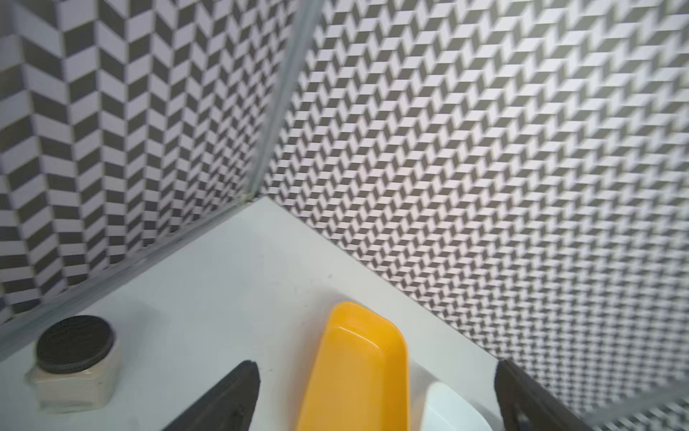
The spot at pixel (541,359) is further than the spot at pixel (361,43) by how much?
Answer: Close to 22.3cm.
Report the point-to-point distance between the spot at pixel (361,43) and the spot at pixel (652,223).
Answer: It comes to 69.1cm.
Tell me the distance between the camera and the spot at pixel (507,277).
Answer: Depth: 63.7cm.
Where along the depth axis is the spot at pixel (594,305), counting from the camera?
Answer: 60.9cm or so.
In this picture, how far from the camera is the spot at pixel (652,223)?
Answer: The camera is 50.1cm from the spot at pixel (652,223).
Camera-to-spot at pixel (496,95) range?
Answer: Approximately 48.2cm.
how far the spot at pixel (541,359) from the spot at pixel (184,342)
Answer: Estimated: 87.0cm.
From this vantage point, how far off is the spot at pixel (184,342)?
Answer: Depth: 33.2cm.
